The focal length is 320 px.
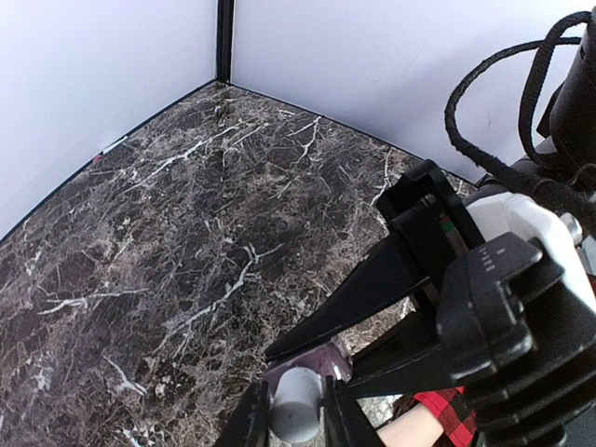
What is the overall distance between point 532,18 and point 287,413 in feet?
2.237

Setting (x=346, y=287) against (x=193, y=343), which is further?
(x=193, y=343)

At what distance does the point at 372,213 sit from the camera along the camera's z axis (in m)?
0.518

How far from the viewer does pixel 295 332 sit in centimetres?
12.7

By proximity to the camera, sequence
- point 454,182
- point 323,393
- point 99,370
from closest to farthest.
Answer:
point 323,393 < point 99,370 < point 454,182

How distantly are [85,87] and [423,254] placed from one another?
60.5 centimetres

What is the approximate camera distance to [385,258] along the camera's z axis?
11.4 cm

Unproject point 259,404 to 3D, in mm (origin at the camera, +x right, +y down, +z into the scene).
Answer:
(-8, 49, 78)

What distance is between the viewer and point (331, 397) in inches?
3.17

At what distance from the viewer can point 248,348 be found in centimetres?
35.5

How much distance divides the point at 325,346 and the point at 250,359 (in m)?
0.256

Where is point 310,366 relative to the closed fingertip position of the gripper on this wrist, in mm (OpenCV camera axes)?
(5, 2, 25)

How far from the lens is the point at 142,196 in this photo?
1.576ft

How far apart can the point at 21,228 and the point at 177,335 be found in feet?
1.130

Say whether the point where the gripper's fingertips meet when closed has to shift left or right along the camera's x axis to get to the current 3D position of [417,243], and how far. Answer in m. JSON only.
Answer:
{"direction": "right", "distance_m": 0.045}

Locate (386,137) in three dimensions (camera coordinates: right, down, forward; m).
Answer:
(0.230, -0.209, 0.722)

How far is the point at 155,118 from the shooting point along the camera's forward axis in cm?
62.3

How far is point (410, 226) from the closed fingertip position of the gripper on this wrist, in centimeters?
7.1

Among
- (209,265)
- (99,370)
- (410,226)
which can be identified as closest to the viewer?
(410,226)

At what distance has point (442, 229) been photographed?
11.4cm

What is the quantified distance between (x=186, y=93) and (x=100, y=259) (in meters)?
0.508

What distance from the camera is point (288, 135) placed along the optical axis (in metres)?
0.628

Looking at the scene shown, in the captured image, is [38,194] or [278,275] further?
[38,194]

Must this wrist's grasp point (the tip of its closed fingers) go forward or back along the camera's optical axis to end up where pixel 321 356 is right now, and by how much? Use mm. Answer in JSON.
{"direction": "forward", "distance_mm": 28}

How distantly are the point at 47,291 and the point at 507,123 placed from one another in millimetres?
868

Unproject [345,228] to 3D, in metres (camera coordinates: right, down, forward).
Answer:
(0.086, 0.005, 0.490)

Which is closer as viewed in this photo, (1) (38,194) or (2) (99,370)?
(2) (99,370)
